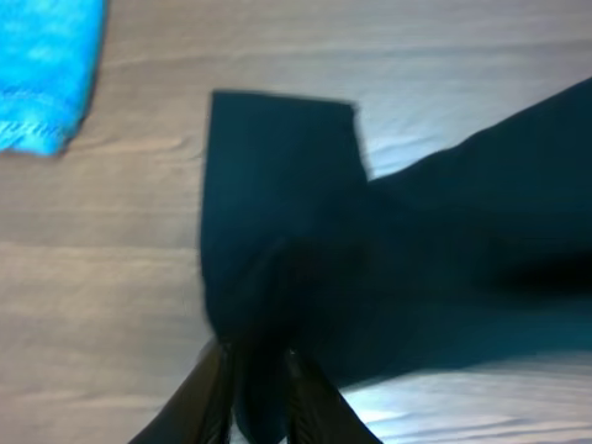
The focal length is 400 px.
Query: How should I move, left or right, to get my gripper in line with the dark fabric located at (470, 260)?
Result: right
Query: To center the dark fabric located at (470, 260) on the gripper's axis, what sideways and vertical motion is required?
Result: right: 20.5 centimeters, down: 13.4 centimeters
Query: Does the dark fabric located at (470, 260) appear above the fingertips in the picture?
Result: yes
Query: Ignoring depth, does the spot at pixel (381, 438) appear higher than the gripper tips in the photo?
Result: no
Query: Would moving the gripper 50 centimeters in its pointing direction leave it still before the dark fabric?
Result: no
